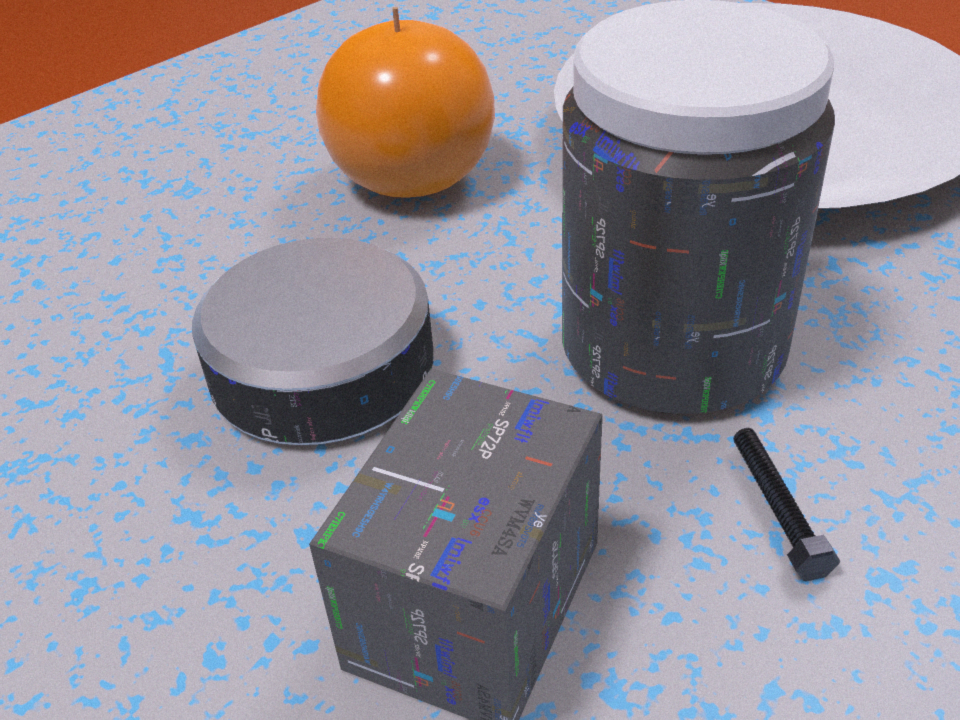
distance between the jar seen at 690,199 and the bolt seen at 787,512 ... 4.0 inches.
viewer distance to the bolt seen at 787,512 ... 12.5 inches.
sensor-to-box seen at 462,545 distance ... 10.0 inches.
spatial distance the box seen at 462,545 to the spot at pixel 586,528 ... 2.4 inches.
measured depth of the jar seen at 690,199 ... 11.8 inches.
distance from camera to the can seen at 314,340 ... 13.9 inches.
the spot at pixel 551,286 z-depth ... 16.7 inches.
